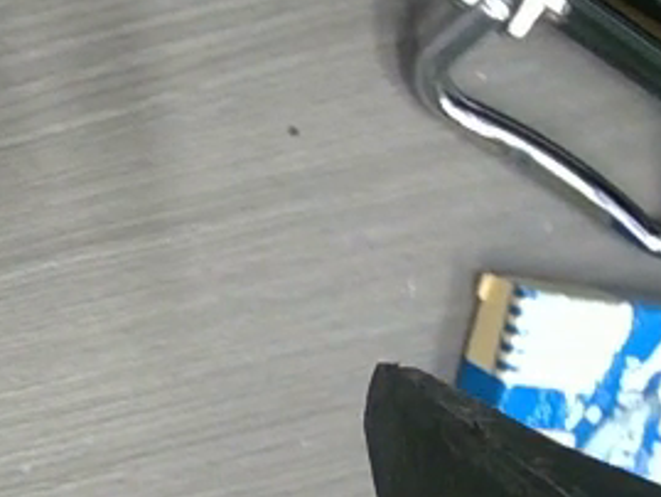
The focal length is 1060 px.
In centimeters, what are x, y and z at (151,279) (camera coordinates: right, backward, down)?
(-5.0, -29.5, 0.9)

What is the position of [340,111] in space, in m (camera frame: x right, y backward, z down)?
(0.001, -0.303, -0.038)

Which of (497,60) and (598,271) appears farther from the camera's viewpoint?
(598,271)

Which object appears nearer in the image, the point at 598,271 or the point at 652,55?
the point at 652,55

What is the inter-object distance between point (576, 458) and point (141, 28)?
19.8 cm

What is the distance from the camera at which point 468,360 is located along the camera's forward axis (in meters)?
0.325

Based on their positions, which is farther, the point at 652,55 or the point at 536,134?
the point at 536,134

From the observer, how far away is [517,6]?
0.279m

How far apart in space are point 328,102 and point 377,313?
6.3cm

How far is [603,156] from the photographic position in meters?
0.332

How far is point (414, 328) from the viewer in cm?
32.3

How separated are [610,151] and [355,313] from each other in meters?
0.087

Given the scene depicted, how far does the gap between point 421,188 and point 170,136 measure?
7.4 cm

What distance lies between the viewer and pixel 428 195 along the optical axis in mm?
317

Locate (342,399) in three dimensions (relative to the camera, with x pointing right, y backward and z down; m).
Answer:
(0.002, -0.321, 0.044)

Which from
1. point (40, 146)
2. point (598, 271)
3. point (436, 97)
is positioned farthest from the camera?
point (598, 271)

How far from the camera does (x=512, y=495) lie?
0.353 ft

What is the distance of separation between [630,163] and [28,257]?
0.176 m

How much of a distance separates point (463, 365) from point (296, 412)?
51mm

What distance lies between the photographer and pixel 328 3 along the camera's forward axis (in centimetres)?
29.6

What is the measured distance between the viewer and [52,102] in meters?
0.276

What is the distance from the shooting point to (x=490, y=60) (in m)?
0.314

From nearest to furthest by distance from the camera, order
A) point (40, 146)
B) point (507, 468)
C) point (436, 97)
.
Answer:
1. point (507, 468)
2. point (40, 146)
3. point (436, 97)
